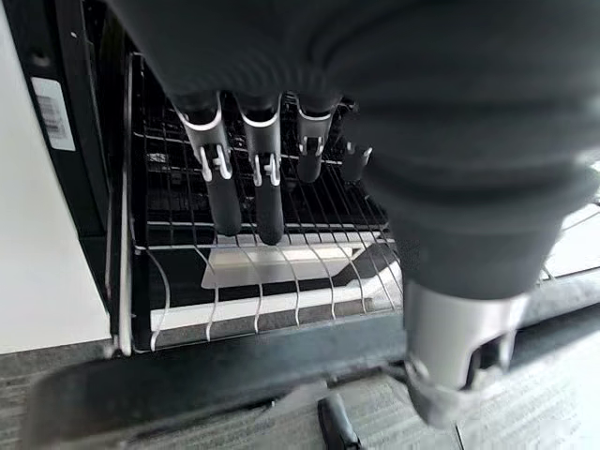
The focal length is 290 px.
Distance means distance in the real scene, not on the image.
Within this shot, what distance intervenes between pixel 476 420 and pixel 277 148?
1060mm

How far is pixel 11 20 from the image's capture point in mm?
167

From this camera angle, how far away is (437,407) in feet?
0.329

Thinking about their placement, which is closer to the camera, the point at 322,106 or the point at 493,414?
the point at 322,106

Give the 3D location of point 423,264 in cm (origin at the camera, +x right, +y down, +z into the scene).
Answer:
(2.8, 0.5, 6.9)

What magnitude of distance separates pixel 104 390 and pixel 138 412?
0.013 meters

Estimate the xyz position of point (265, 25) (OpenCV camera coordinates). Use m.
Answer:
(-0.007, -0.041, 0.056)

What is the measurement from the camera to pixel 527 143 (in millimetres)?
48

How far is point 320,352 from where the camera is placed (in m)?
0.127

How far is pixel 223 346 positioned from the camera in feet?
0.375

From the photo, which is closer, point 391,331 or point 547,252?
point 547,252

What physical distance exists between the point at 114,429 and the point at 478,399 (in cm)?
11.7

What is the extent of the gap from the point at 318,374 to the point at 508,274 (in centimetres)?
8.6

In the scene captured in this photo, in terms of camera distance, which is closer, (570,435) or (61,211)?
(61,211)

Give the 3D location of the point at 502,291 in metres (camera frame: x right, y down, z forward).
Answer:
(0.044, 0.011, 0.065)

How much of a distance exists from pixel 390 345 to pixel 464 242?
0.095m

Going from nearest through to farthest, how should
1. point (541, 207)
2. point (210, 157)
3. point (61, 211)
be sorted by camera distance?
point (541, 207)
point (210, 157)
point (61, 211)

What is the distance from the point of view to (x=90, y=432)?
0.288ft

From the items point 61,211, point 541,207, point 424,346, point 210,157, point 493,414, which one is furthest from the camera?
point 493,414

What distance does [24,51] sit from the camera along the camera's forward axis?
0.182 metres

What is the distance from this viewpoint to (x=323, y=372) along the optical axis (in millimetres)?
123

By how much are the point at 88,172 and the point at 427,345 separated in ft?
1.018

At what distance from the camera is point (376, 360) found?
134mm
